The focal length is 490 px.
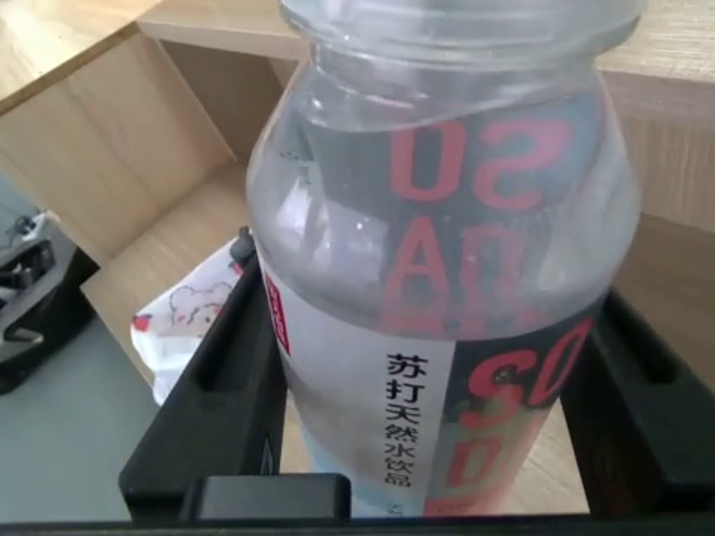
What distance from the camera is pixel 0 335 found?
1651 millimetres

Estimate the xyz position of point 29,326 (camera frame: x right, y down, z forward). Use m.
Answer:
(-1.135, 0.203, 1.704)

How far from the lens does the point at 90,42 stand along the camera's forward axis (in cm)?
70.5

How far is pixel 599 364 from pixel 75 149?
81.2cm

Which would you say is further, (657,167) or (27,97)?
(27,97)

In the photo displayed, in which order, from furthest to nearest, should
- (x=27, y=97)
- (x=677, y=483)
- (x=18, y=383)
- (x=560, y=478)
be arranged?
1. (x=18, y=383)
2. (x=27, y=97)
3. (x=560, y=478)
4. (x=677, y=483)

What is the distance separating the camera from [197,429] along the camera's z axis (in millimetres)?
74

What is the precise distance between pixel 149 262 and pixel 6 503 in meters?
1.152

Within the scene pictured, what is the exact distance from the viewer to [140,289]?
0.717m

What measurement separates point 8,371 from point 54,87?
1.417 m

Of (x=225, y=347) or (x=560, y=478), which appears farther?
(x=560, y=478)

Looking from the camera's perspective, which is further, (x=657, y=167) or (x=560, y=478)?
(x=657, y=167)

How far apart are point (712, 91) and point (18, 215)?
9.454 ft

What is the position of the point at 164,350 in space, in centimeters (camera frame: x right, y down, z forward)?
(-19.2, 8.2, 49.1)

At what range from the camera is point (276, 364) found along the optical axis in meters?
0.094

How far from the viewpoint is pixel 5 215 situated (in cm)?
244.9

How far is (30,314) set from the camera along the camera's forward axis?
1697 millimetres

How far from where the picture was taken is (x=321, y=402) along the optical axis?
0.091 m

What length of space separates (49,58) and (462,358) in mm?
859

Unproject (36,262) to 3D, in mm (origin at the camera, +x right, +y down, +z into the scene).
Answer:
(-1242, -21, 1907)

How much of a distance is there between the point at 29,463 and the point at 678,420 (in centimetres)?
182.7

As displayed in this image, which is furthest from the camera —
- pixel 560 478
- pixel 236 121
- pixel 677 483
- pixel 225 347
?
pixel 236 121

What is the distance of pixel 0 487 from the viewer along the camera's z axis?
56.80 inches
